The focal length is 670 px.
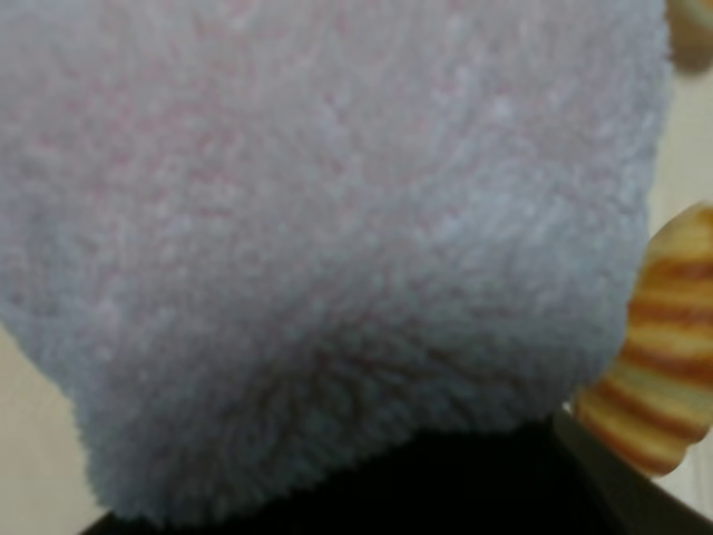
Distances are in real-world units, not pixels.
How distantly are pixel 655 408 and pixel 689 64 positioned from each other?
0.147 meters

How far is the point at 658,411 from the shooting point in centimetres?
28.7

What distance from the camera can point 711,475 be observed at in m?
0.354

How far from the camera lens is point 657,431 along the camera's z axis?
0.959 feet

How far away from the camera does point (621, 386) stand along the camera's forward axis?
11.44 inches

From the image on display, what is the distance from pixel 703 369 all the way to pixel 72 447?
0.910ft

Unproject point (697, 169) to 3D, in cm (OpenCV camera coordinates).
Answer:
(15.4, -4.6, 30.4)

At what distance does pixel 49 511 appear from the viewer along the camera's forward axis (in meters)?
0.320

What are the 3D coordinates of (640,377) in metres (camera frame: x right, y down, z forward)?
(0.120, 0.044, 0.283)

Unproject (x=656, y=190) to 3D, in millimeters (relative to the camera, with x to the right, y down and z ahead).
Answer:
(136, -37, 304)

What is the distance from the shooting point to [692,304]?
11.12 inches

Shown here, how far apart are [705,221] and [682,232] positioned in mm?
10

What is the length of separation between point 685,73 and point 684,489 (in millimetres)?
212

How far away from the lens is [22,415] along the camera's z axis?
0.304 metres

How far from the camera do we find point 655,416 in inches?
11.37

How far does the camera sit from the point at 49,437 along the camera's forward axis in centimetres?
30.9
